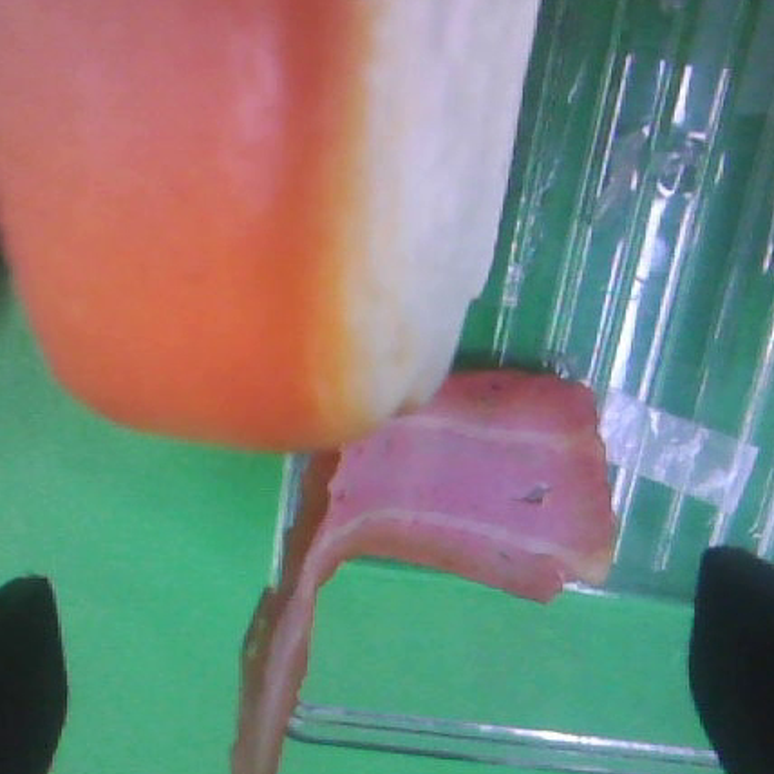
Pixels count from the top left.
<question>Would the bread @ column 246, row 181 need a longer hook than the bacon strip @ column 480, row 487 to pull it in to the camera?</question>
<answer>No</answer>
<question>As the camera sees it, on which side, right or left, is the bacon strip @ column 480, row 487 free to be touched without a sideways swipe also catching the bread @ column 246, row 181?</question>
<answer>Right</answer>
<question>In the camera image, which way should you not move to go from the bacon strip @ column 480, row 487 toward the bread @ column 246, row 181, right or left?</question>
<answer>Right</answer>
<question>With view-space z negative in front of the camera, would the bread @ column 246, row 181 or the bacon strip @ column 480, row 487 have a z of smaller magnitude? Answer the bread @ column 246, row 181 or the bacon strip @ column 480, row 487.</question>
<answer>The bread</answer>
